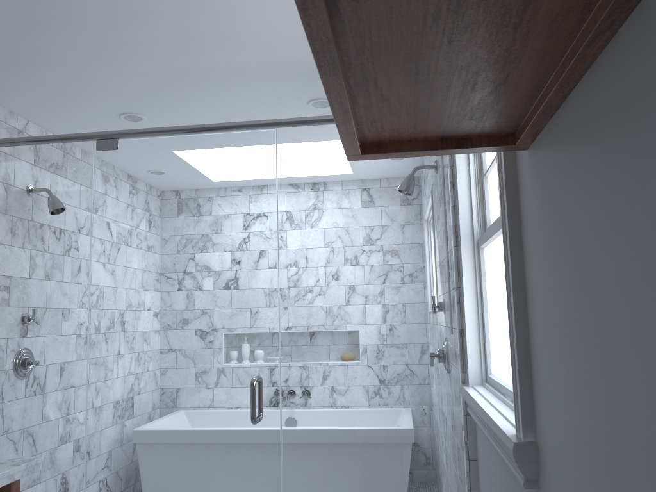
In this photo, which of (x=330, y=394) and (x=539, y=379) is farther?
(x=330, y=394)

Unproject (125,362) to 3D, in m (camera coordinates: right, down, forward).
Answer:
(-2.08, 1.20, 5.84)

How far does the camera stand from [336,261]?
6.97m

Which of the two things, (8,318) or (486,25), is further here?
(8,318)

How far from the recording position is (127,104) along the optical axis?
118 inches

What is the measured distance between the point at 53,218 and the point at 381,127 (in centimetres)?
591

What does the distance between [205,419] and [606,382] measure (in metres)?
5.66

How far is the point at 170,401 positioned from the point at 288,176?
3129 millimetres

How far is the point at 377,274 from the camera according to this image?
6.94 metres

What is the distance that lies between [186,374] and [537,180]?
18.8ft

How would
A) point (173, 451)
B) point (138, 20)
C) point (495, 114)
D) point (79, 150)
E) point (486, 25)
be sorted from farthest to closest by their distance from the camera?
point (79, 150)
point (173, 451)
point (138, 20)
point (495, 114)
point (486, 25)

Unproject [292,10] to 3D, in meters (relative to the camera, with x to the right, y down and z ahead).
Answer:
(-0.13, -0.89, 2.15)

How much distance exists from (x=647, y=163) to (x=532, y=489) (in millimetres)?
868

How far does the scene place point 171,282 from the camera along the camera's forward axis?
683cm

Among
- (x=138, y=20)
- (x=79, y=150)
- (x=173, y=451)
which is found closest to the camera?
(x=138, y=20)

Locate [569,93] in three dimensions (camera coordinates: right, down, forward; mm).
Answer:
(357, -224, 838)

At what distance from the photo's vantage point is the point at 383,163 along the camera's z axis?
7400 mm

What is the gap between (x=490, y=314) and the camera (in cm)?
334

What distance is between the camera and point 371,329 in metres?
6.55

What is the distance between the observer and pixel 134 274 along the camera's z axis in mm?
6496

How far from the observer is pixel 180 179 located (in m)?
7.29

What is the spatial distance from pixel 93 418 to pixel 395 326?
10.9 feet

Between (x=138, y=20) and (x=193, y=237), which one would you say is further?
(x=193, y=237)
